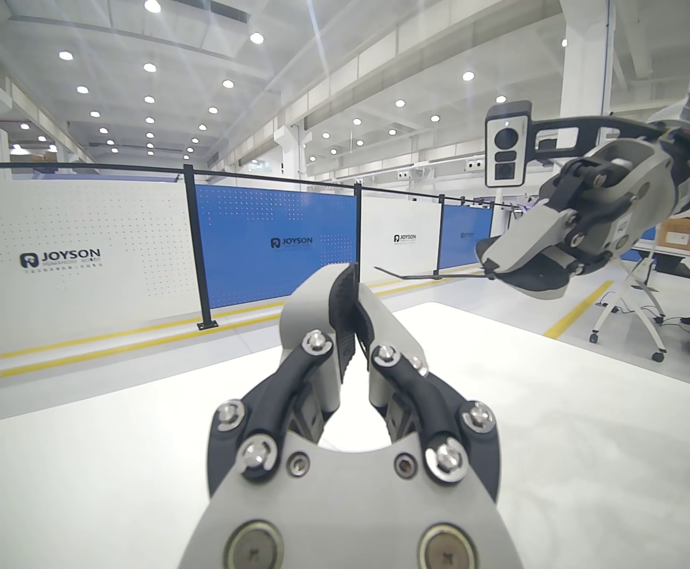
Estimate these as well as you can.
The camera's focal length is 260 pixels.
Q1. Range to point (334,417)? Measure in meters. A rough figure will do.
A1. 0.33

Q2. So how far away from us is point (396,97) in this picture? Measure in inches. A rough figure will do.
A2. 200

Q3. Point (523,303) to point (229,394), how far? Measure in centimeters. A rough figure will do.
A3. 287

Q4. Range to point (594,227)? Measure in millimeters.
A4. 144

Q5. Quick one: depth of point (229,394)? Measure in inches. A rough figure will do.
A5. 14

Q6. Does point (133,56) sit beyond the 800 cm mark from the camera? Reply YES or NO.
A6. NO

